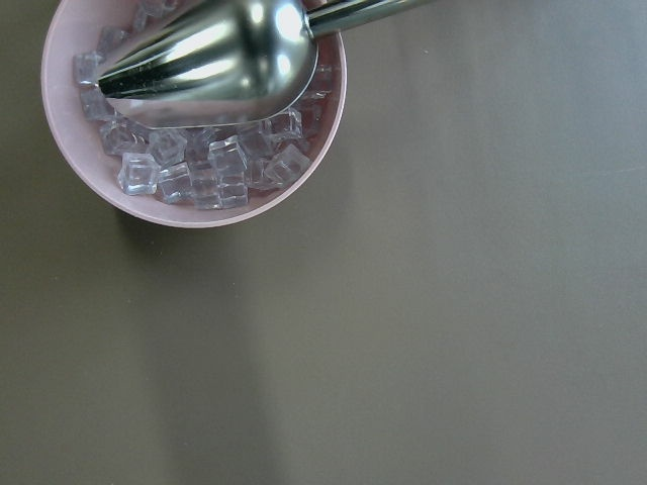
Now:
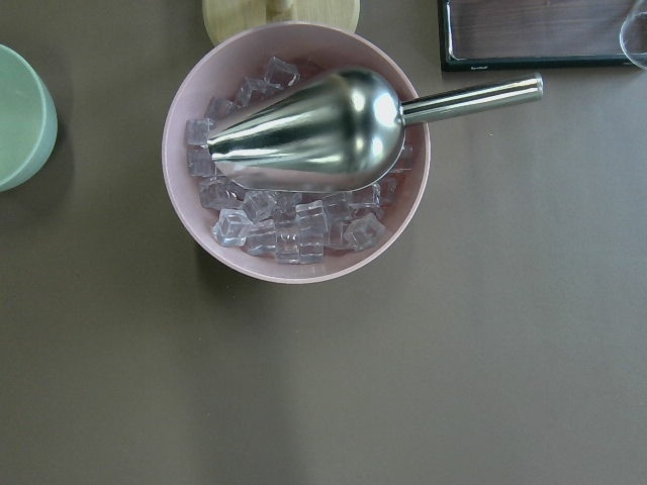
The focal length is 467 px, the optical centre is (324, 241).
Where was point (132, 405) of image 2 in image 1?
[65, 377]
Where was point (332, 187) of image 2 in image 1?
[244, 117]
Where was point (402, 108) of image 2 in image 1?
[308, 17]
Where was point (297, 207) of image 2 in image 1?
[212, 145]
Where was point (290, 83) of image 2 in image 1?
[190, 5]
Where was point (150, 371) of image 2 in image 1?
[79, 340]
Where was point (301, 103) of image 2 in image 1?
[196, 23]
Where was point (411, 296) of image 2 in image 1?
[353, 235]
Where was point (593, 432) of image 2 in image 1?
[551, 358]
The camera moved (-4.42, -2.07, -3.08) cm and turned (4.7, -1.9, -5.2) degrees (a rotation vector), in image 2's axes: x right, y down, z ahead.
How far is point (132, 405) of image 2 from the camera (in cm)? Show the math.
Same point in image 1: (65, 377)
Lens distortion: small
Corrected for the turn = (65, 377) rotated by (-4.7, 1.9, 5.2) degrees = (66, 393)
Parallax in x = 66 - 132 = -66 px
Pixels from centre = 66 - 324 = -258 px
Depth = (focal length · move right - pixels from centre · move ahead) / parallax = (467 · (-4.42) - (-258) · (-3.08)) / (-66) = (-2064.14 - 794.64) / (-66) = -2858.78 / (-66) = 43.3 cm
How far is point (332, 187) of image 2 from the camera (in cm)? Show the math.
Same point in image 1: (244, 117)
Lens distortion: small
Corrected for the turn = (244, 117) rotated by (-4.7, 1.9, 5.2) degrees = (271, 152)
Parallax in x = 271 - 332 = -61 px
Pixels from centre = 271 - 324 = -53 px
Depth = (focal length · move right - pixels from centre · move ahead) / parallax = (467 · (-4.42) - (-53) · (-3.08)) / (-61) = (-2064.14 - 163.24) / (-61) = -2227.38 / (-61) = 36.5 cm
